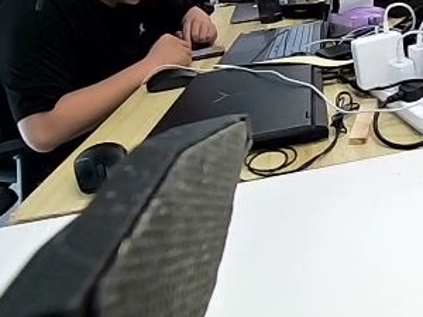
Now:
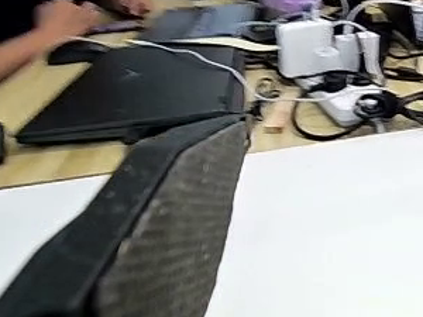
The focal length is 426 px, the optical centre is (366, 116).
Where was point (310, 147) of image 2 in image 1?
[393, 156]
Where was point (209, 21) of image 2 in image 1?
[283, 42]
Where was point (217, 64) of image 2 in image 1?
[297, 81]
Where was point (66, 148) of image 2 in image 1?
hidden
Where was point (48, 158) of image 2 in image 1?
hidden
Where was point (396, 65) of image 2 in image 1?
out of view
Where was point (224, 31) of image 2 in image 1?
[299, 50]
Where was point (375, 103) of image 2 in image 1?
out of view
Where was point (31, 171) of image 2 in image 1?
hidden
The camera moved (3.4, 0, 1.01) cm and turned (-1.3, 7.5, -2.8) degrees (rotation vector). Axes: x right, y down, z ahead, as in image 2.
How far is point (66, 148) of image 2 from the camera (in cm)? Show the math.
Match in image 1: hidden, so can't triangulate
Estimated depth ≈ 54.3 cm
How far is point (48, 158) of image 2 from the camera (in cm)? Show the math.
Match in image 1: hidden, so can't triangulate
Estimated depth ≈ 52.4 cm
